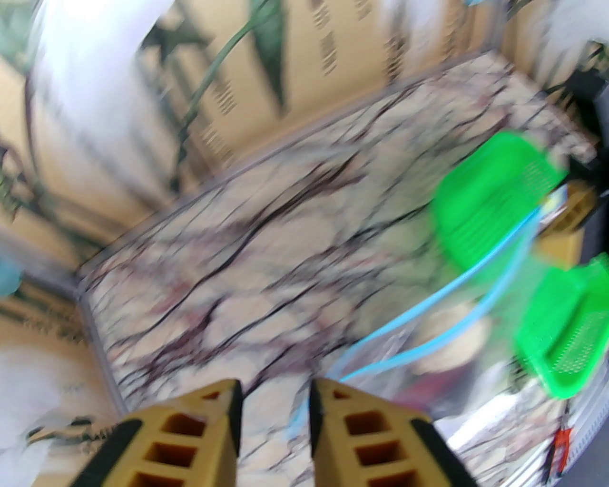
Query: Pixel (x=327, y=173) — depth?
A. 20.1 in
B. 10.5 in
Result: A
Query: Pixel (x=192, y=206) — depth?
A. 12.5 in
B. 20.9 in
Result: B
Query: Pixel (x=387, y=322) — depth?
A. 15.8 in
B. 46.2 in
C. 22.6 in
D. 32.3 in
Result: A
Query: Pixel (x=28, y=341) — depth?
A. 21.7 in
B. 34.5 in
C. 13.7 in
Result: C
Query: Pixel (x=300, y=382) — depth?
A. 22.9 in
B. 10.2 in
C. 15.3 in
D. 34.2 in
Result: C
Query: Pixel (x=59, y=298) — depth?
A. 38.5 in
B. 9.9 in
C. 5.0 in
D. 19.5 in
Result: D
